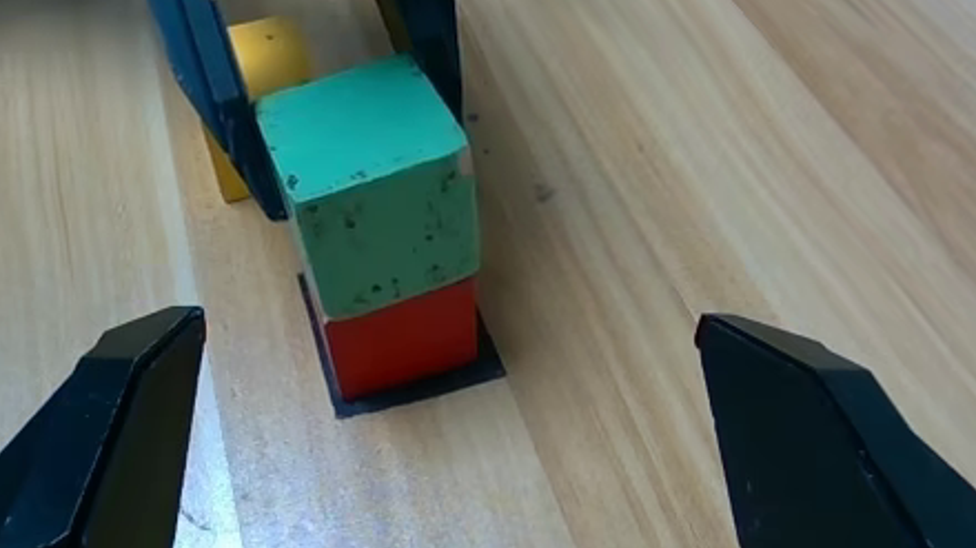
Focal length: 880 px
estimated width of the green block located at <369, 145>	4.1 cm.
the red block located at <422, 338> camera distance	23.2 cm.
